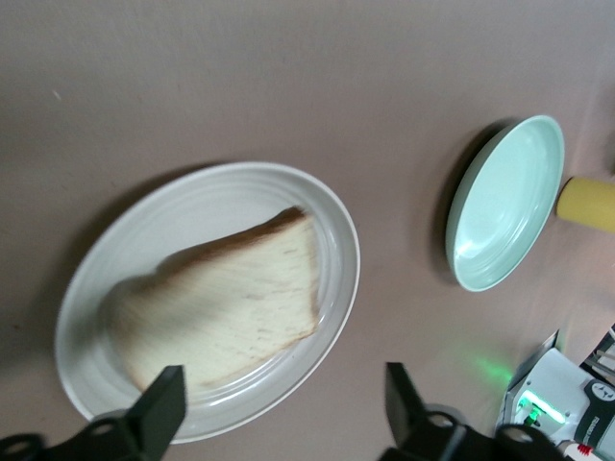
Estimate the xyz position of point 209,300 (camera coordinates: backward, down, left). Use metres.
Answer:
(-0.224, 0.039, 0.061)

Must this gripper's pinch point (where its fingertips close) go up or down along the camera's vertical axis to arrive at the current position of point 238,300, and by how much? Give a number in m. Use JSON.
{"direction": "up", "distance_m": 0.021}

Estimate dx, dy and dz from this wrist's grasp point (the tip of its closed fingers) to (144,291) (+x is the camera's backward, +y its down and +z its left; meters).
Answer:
(-0.042, -0.031, 0.082)

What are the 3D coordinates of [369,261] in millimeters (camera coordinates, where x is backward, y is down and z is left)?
(-339, 24, -53)

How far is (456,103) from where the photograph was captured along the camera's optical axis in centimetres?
32.8

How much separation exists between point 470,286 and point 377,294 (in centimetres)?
12.7

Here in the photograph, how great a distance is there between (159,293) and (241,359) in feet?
0.274

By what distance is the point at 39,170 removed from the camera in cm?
17.4

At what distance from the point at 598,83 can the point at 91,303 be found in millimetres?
605

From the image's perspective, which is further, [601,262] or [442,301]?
[601,262]

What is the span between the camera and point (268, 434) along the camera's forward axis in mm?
349

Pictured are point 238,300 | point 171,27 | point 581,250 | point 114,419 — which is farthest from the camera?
point 581,250

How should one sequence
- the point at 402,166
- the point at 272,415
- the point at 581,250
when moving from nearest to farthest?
the point at 402,166
the point at 272,415
the point at 581,250

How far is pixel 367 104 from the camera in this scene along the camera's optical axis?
271 mm

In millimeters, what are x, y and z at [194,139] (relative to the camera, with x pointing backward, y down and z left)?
(-210, -54, 66)

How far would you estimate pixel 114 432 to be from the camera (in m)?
0.104

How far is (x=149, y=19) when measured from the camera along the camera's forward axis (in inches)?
6.99

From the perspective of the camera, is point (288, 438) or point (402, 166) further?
point (288, 438)

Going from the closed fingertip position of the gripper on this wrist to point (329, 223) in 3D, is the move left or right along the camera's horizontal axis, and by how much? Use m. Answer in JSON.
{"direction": "right", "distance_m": 0.024}

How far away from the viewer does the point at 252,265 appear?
0.778 feet

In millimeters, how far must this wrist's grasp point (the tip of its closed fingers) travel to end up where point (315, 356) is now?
152

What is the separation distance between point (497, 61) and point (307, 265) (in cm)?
26.2

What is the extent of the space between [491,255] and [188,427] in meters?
0.378

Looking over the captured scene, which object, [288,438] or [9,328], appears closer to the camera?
[9,328]

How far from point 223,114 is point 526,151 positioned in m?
0.347

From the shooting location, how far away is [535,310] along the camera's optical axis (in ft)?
2.184

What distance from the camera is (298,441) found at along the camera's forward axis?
14.96 inches
